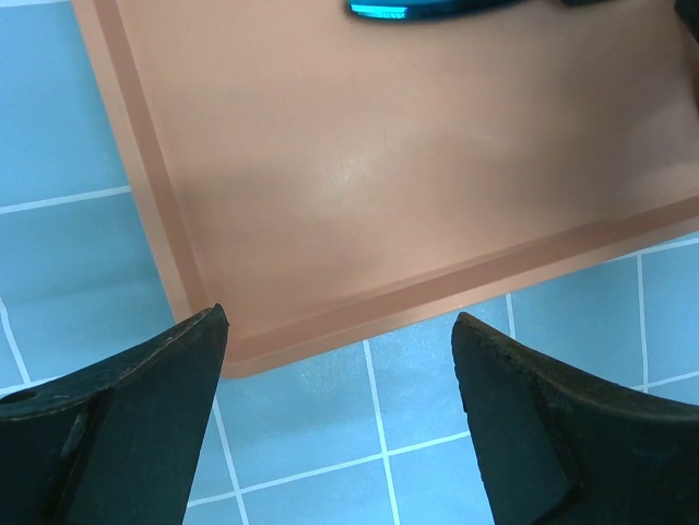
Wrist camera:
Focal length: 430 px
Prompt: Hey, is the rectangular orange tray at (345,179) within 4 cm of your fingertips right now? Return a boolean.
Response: false

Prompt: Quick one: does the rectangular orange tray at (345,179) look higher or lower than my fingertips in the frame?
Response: higher

